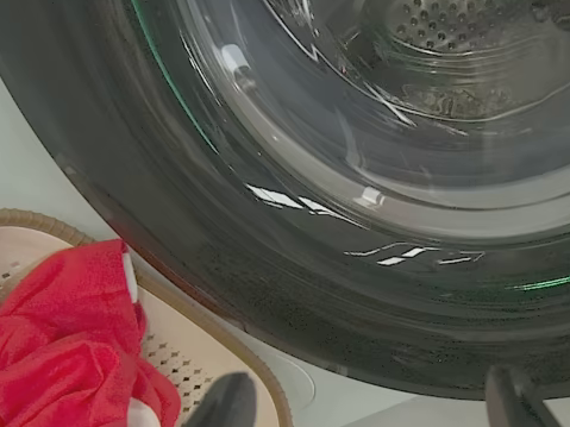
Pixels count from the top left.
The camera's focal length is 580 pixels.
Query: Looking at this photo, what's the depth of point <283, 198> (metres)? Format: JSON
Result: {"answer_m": 0.397}
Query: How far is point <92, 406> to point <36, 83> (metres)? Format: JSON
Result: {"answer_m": 0.201}
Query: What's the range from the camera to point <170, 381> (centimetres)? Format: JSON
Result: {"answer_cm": 54.0}
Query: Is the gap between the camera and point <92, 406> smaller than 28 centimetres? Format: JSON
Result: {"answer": false}
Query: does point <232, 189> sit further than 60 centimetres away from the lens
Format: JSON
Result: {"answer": false}
